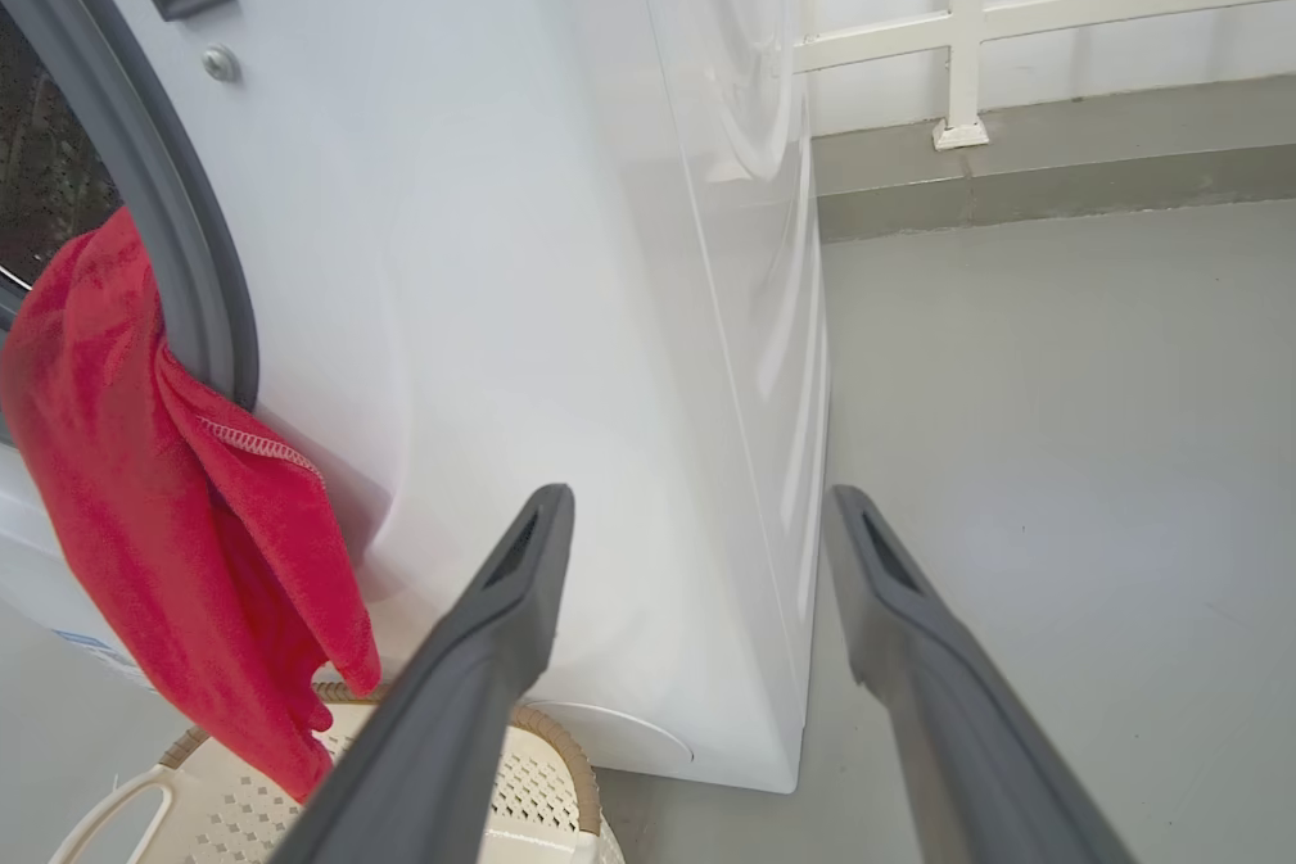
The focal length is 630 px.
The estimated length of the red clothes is 0.216 m.
